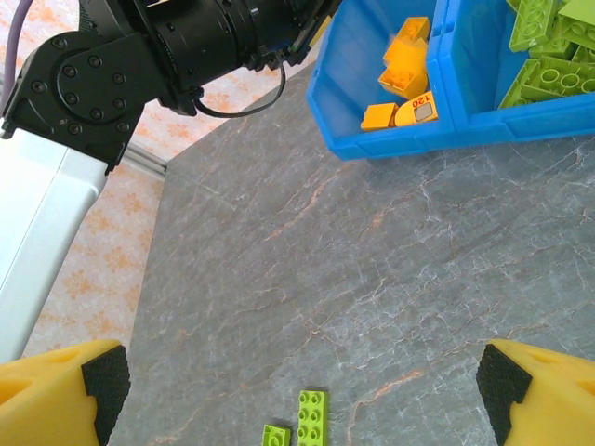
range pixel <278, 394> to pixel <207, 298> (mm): 214
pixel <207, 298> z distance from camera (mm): 580
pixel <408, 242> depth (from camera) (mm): 385
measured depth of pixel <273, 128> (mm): 635
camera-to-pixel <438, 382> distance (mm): 316
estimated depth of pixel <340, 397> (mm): 371
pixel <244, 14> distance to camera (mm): 245
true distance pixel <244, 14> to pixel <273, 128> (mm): 391
